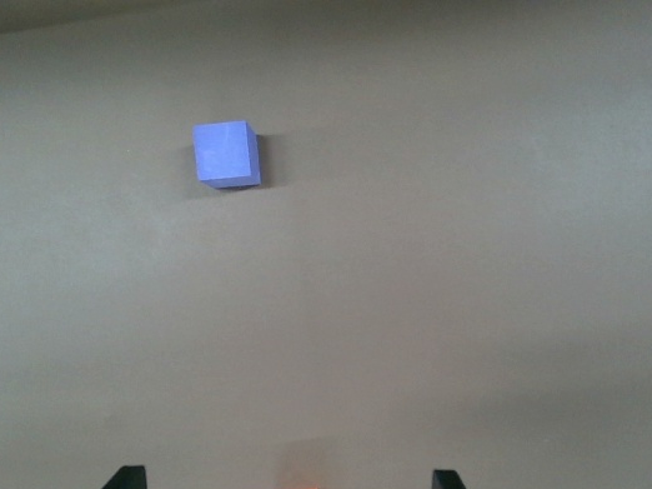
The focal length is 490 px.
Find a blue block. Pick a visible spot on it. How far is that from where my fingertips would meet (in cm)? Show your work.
Where the fingertips would meet: pixel (293, 478), depth: about 16.4 cm
Blue block: pixel (226, 146), depth: about 52.1 cm
Forward = object depth - fingertip depth = 52.1 - 16.4 = 35.7 cm
Right of the fingertips: about -9.6 cm
Down from the fingertips: about -22.7 cm
Distance = sqrt(forward^2 + right^2 + down^2) = sqrt(35.7^2 + (-9.6)^2 + (-22.7)^2) = 43.4 cm
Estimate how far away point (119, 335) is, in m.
0.610
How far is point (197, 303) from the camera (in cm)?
60.2
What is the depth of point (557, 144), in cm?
56.5
